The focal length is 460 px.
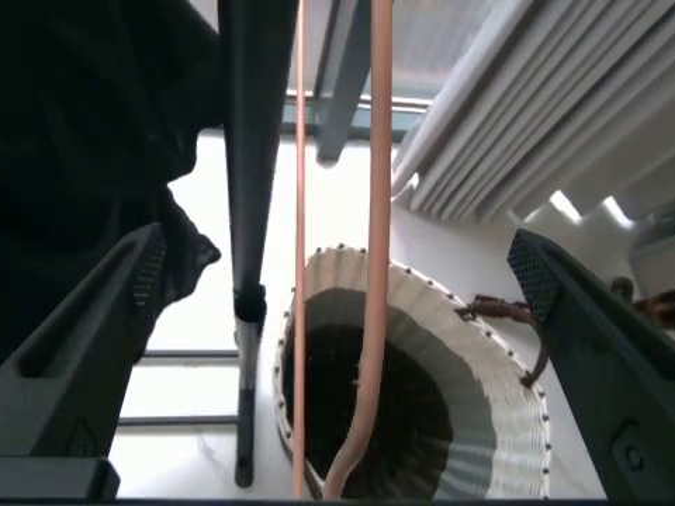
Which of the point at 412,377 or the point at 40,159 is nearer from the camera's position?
the point at 40,159

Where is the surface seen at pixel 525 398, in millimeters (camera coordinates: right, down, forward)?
(297, 232, 755)

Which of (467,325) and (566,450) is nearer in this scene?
(467,325)

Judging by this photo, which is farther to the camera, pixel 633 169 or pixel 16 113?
pixel 633 169

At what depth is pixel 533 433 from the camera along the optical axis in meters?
0.739

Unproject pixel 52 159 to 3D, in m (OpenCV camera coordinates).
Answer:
(-0.195, -0.064, 0.294)

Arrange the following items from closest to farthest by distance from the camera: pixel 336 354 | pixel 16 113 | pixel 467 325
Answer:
pixel 16 113, pixel 467 325, pixel 336 354

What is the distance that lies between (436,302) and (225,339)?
527 mm

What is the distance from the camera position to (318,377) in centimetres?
105.5

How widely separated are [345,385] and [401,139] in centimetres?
72.6

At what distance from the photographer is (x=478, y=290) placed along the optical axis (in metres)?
1.280

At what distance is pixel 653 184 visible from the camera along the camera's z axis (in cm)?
129.9

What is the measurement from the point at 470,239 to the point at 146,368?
92.8cm

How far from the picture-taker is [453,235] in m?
1.332

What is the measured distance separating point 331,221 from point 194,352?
1.571ft

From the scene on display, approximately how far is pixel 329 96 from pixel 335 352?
0.607m

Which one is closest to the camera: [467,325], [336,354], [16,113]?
[16,113]

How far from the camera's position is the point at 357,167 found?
128.9cm

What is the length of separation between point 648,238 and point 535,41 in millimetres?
933

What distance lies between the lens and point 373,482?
1.033 m

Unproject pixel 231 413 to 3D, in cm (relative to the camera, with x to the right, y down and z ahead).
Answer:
(-24.2, 36.1, 100.9)

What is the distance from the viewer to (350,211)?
1.238 metres

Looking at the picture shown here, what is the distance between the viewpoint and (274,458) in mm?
1012
